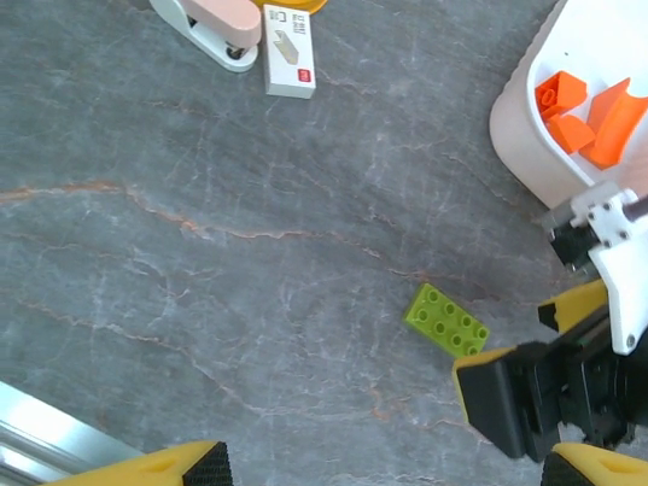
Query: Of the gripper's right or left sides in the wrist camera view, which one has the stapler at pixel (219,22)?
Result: Left.
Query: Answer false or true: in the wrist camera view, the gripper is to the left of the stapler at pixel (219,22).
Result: False.
